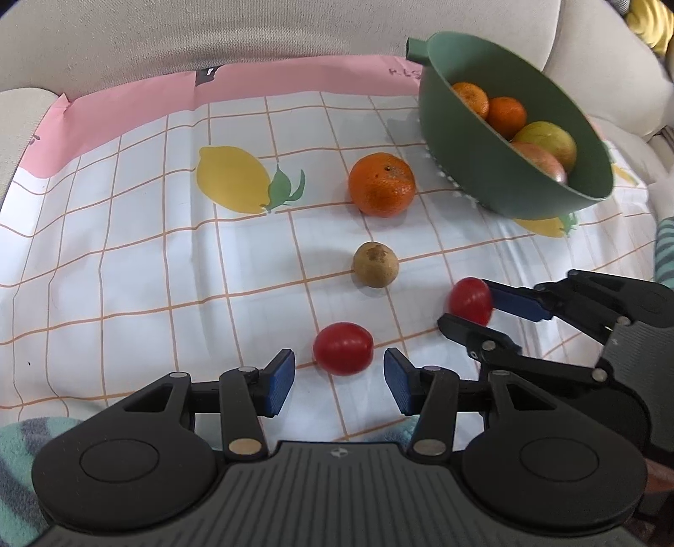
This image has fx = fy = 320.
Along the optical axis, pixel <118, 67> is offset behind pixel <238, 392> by 14.7 centimeters.
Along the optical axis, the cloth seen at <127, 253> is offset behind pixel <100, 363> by 3.2 centimeters.
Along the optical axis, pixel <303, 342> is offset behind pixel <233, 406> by 10.6 centimeters.
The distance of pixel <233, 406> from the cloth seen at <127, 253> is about 15.6 centimeters.
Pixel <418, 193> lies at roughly 22.8 centimeters from the camera.
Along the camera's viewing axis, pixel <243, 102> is 22.9 centimeters out.
